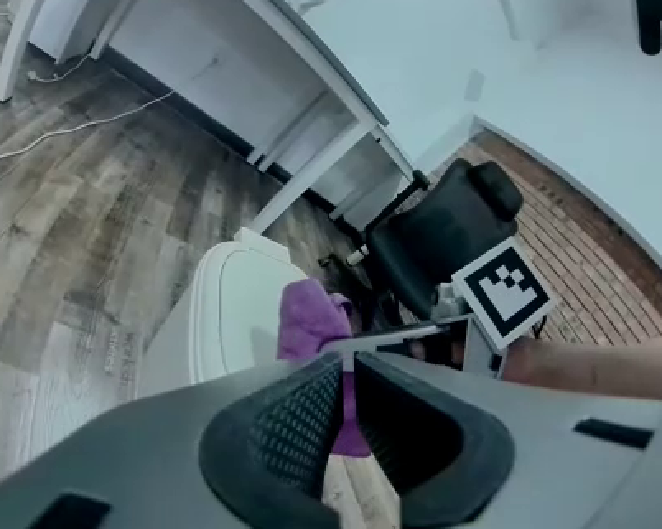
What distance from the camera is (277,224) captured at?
132.9 centimetres

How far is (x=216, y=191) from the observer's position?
106.7 centimetres

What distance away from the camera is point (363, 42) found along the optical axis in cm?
106.3

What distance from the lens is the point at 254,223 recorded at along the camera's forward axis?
1.032 m

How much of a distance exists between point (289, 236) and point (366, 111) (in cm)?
79.0

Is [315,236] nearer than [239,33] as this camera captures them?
No

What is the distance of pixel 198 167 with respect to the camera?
1.057 meters

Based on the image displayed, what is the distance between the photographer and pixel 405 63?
1190 mm

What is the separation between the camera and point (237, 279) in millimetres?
321

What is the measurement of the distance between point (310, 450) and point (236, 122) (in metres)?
1.624

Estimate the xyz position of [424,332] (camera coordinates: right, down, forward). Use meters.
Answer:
(0.069, 0.052, 0.179)

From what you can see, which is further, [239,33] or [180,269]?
[239,33]

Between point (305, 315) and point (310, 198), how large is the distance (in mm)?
1736

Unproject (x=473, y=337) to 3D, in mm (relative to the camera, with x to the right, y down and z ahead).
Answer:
(99, 53, 159)

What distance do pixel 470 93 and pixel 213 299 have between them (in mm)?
2026

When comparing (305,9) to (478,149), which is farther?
(478,149)

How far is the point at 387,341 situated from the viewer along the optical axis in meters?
0.189

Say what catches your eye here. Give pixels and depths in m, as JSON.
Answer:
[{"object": "bin", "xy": [216, 313], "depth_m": 0.271}, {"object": "black office chair", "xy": [455, 229], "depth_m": 1.183}, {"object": "cloth", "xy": [308, 317], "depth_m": 0.229}]
